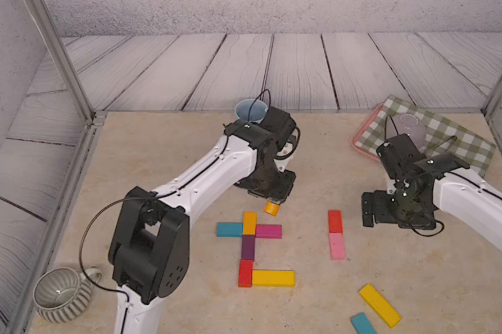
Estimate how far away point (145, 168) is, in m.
1.11
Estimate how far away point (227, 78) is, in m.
1.18
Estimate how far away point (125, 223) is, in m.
0.55
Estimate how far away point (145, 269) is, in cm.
54.2
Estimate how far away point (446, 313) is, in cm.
86.7
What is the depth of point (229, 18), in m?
1.05
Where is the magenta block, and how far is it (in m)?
(264, 231), 0.984 m
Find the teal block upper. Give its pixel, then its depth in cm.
(224, 228), 98.1 cm
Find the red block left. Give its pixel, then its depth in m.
(245, 266), 0.933 m
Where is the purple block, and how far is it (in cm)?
(248, 241), 96.2 cm
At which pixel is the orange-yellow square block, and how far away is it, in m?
(249, 216), 1.005 m
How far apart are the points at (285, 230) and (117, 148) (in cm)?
52.1
